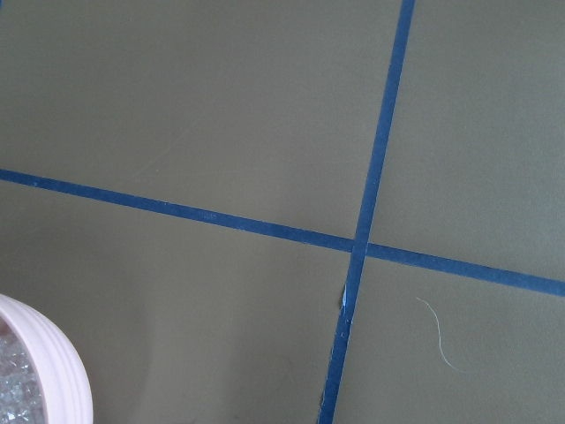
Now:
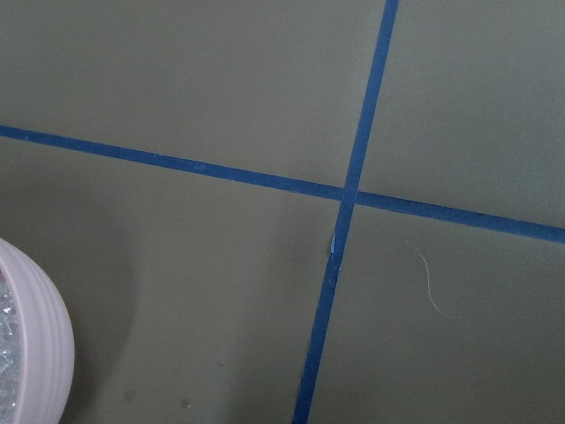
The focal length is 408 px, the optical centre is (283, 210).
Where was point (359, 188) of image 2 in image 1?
[370, 240]
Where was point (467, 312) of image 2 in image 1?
[477, 366]
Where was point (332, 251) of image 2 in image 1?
[344, 303]
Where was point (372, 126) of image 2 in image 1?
[381, 177]
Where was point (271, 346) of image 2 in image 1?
[285, 399]
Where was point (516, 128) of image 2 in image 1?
[525, 180]
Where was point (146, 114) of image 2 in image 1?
[155, 161]
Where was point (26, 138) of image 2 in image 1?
[34, 184]
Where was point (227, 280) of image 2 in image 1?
[240, 332]
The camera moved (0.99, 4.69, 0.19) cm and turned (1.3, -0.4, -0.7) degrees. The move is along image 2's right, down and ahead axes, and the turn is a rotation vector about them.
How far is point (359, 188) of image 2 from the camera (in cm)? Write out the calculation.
In image 1: (370, 240)
Lens distortion: small
Without the rotation = (370, 240) rotated by (-1.3, 0.4, 0.7) degrees = (373, 250)
Disparity in y = 250 - 188 = 62 px
Pixels from centre = 250 - 210 = 40 px
Depth = (focal length * move down - pixels from centre * move ahead) / disparity = (408 * 4.69 - 40 * 0.19) / 62 = (1913.52 - 7.6) / 62 = 1905.92 / 62 = 30.7 cm
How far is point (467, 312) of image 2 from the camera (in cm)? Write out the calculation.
In image 1: (477, 366)
Lens distortion: small
Without the rotation = (477, 366) rotated by (-1.3, 0.4, 0.7) degrees = (480, 380)
Disparity in y = 380 - 312 = 68 px
Pixels from centre = 380 - 210 = 170 px
Depth = (focal length * move down - pixels from centre * move ahead) / disparity = (408 * 4.69 - 170 * 0.19) / 68 = (1913.52 - 32.3) / 68 = 1881.22 / 68 = 27.7 cm
